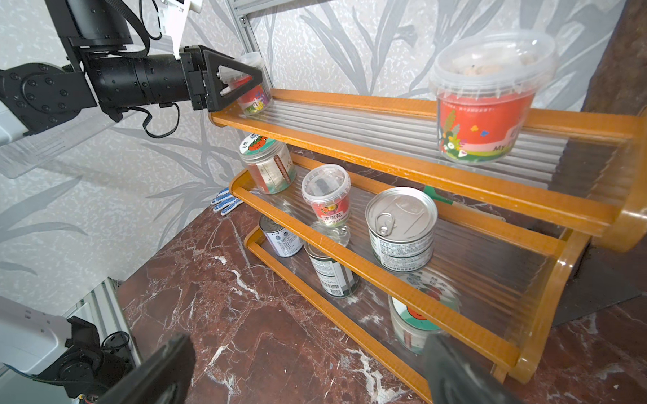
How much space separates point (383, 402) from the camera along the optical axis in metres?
0.343

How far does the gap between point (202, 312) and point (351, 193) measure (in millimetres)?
399

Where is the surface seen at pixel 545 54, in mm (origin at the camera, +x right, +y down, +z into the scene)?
(129, -80, 153)

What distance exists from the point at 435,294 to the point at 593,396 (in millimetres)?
217

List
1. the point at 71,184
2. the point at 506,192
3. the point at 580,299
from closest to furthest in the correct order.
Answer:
the point at 506,192 < the point at 580,299 < the point at 71,184

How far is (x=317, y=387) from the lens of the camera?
37.0cm

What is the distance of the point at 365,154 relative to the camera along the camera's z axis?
23.4cm

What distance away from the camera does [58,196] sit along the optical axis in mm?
540

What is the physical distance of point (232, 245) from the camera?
0.615 meters

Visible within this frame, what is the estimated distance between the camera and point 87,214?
0.588m

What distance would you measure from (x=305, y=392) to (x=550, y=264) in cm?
35.1

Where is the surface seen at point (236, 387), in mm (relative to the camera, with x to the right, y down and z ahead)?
(-147, 291, 395)

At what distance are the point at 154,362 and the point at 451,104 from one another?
20.9cm

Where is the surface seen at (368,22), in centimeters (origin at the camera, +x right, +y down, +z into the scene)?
(9.6, -36.2, 54.1)

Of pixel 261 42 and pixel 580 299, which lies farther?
pixel 261 42

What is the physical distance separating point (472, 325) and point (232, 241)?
544mm

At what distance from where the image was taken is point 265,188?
457 millimetres

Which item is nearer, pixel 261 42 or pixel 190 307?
pixel 190 307

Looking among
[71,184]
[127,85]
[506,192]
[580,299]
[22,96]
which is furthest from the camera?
[71,184]

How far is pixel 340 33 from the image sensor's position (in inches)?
23.39

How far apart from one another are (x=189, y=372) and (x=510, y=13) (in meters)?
0.581

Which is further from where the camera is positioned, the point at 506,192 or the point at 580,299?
the point at 580,299

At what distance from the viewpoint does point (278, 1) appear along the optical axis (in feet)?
1.983
